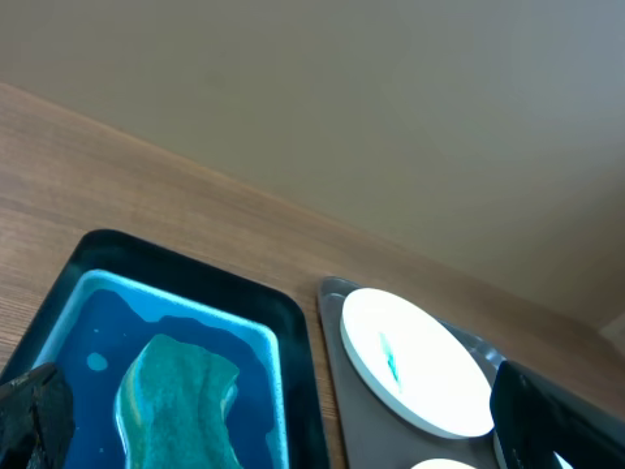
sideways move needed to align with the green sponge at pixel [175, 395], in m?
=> Should be 0.062 metres left.
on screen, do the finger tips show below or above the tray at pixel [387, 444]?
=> The finger tips appear above the tray at pixel [387, 444] in the picture.
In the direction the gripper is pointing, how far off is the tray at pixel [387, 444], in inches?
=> 6.4 inches or so.
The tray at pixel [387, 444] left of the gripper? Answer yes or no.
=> no
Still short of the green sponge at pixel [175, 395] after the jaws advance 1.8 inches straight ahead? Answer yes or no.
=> yes
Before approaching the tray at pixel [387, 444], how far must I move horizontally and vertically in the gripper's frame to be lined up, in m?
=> Move the gripper 0.086 metres right and 0.232 metres down.
